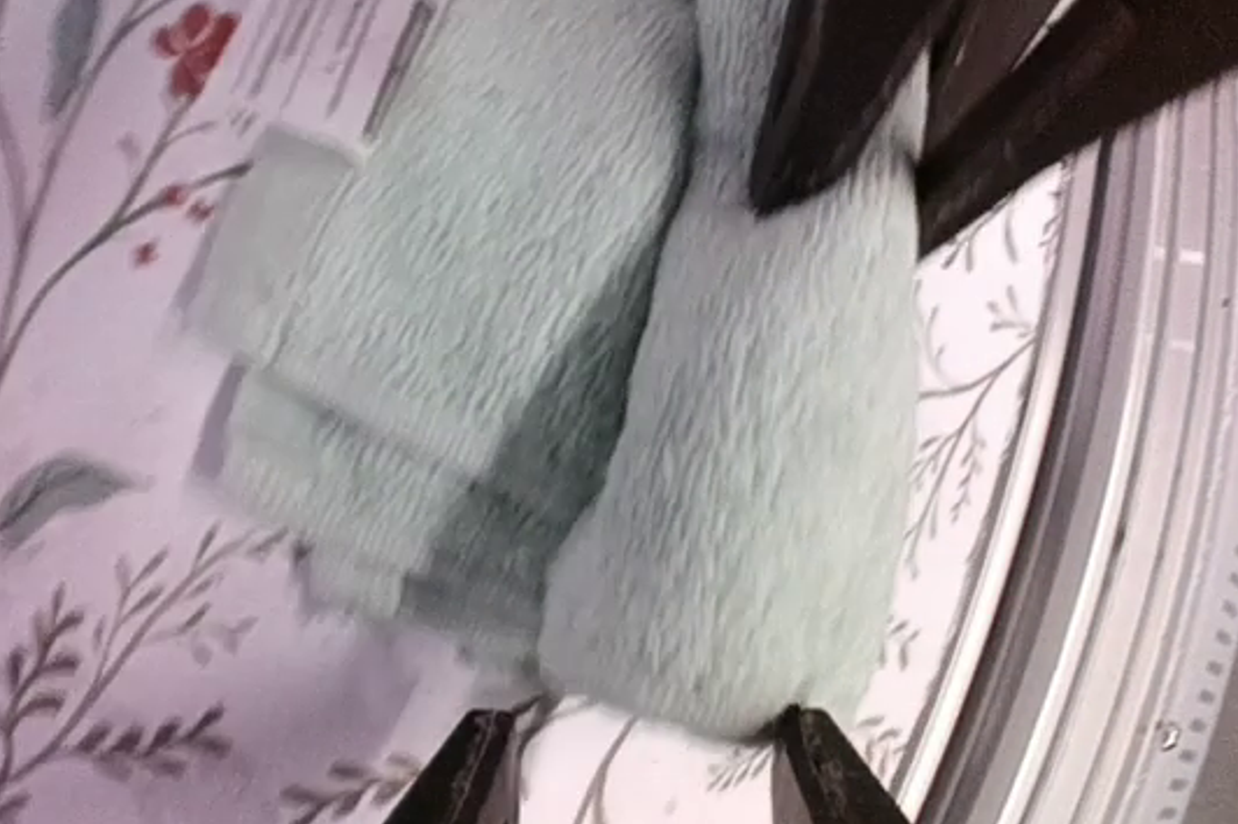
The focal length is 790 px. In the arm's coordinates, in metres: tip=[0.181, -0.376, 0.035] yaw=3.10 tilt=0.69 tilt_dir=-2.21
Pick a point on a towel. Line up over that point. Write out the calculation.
Towel: pixel (722, 587)
Where the gripper would land: (565, 675)
Error right in the picture ≈ 0.003 m
Error up in the picture ≈ 0.023 m
Picture right, in the arm's axes = (cos(yaw), sin(yaw)) = (cos(3.10), sin(3.10)) = (-0.999, 0.042)
Picture up, in the arm's axes = (-sin(yaw), cos(yaw)) = (-0.042, -0.999)
Move = error right · picture right + error up · picture up = 0.003 · (-0.999, 0.042) + 0.023 · (-0.042, -0.999) = (-0.004, -0.023) m
Target = tip + move = (0.181, -0.376) + (-0.004, -0.023) = (0.177, -0.399) m
Length of the move = √((-0.004)² + (-0.023)²) = 0.023 m
Lined up before moving (within 0.02 m)? 0.023 ≥ 0.02, so no
